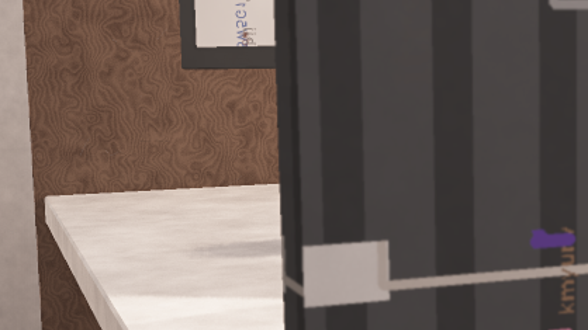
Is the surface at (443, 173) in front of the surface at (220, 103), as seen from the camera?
yes
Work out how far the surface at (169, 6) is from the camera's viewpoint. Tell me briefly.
It's roughly 1.42 m from the lens.
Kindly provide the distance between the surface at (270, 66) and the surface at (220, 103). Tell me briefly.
0.78 m
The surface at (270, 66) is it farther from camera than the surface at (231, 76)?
no
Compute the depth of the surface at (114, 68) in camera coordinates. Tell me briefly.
It's about 1.41 m away.
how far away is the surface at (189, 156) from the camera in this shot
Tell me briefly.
I'd say 1.44 m.
